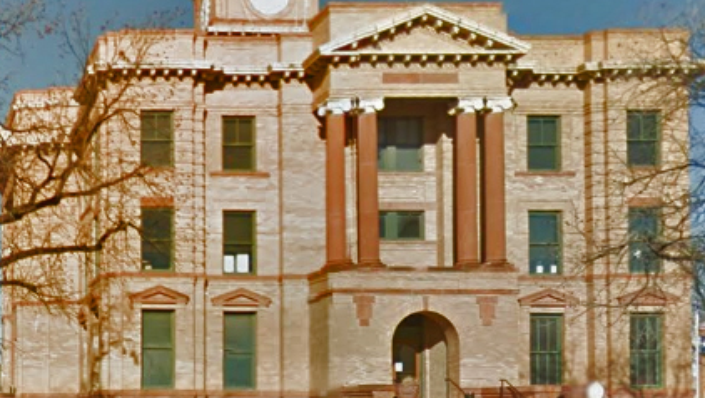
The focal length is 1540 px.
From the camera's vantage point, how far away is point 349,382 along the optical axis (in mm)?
48383

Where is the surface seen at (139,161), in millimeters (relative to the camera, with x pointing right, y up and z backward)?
(-7029, 1241, -50881)

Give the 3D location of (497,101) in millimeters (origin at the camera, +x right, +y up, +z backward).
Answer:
(4651, 3146, -49805)

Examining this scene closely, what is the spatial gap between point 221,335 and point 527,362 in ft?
33.9

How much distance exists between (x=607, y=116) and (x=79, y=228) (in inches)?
817

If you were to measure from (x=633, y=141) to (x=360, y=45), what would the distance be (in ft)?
32.9

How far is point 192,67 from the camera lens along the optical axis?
51.2 meters

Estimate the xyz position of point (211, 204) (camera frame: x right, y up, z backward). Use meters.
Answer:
(-4.78, -0.20, -52.19)

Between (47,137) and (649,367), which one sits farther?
(649,367)

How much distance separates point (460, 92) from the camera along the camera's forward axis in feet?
163

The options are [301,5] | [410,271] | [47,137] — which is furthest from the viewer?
[301,5]

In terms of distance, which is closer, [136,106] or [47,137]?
[47,137]

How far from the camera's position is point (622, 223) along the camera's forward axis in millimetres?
47556

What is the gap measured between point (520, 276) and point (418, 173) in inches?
193

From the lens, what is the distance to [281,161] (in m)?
52.7

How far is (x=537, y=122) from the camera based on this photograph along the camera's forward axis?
53045 mm

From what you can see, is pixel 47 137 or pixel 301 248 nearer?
pixel 47 137

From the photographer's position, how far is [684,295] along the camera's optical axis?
159ft

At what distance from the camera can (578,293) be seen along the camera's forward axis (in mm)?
52473

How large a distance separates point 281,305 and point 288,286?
2.20 feet

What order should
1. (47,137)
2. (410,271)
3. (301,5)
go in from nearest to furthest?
1. (47,137)
2. (410,271)
3. (301,5)

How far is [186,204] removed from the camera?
51.4 meters

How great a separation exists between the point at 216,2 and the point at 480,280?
1664 centimetres
